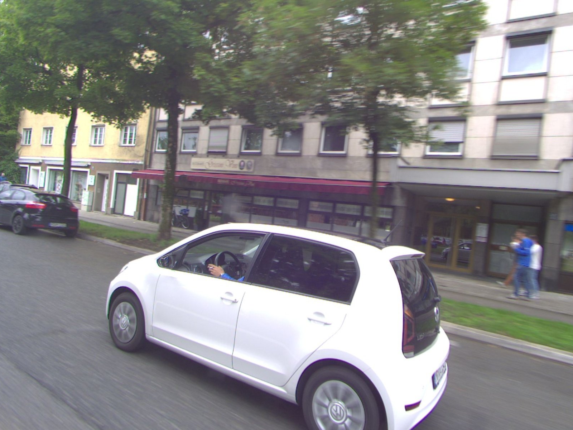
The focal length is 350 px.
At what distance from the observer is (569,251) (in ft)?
37.2

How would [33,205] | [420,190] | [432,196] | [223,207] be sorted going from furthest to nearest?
[223,207]
[432,196]
[420,190]
[33,205]

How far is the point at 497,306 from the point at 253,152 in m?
13.1

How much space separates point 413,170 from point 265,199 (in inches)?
302

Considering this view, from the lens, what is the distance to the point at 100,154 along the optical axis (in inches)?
1003

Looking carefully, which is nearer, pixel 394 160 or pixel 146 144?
pixel 394 160

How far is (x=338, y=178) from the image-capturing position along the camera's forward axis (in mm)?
15066

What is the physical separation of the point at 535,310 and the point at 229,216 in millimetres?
13819

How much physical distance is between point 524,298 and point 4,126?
134ft

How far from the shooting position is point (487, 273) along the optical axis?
1395cm

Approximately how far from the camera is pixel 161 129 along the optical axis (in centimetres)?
2181

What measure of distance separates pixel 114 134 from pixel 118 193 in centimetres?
381

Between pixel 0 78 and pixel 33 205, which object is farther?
pixel 0 78

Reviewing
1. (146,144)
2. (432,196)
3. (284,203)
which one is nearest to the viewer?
(432,196)

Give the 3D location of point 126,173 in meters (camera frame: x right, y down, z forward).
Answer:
(-10.34, -2.58, 23.70)

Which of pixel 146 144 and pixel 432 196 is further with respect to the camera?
pixel 146 144

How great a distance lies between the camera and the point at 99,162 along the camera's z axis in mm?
25438

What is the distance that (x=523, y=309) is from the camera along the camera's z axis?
25.9 ft

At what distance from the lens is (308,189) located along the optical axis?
1492cm

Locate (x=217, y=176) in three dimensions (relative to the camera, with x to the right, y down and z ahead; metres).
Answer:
(-3.38, -1.81, 17.84)

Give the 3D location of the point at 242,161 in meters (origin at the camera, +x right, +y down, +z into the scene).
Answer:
(-2.20, -2.64, 18.29)

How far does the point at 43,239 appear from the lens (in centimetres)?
1123

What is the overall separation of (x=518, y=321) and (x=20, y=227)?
13954 millimetres
